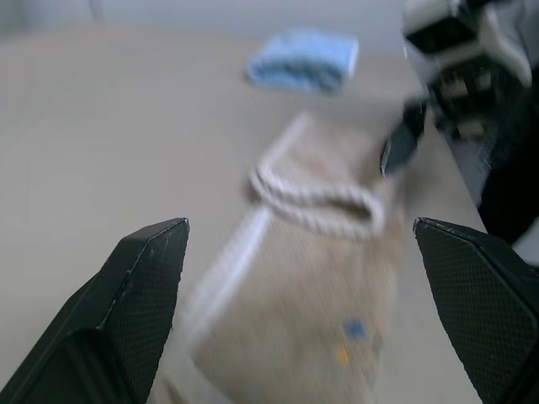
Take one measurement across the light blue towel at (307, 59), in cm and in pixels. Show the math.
Actual size ≈ 14.4 cm
Endpoints: (256, 55), (354, 64)
Size in the image = √((354 − 256)² + (64 − 55)²) = 98 px
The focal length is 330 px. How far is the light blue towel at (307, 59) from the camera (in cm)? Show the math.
Depth = focal length × actual size / size in the image = 330 × 14.4 / 98 = 48.5 cm
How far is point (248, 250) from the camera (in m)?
0.234
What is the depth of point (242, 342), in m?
0.181
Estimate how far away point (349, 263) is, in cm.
22.9
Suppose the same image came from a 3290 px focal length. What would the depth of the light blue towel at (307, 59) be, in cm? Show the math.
Depth = focal length × actual size / size in the image = 3290 × 14.4 / 98 = 483.4 cm
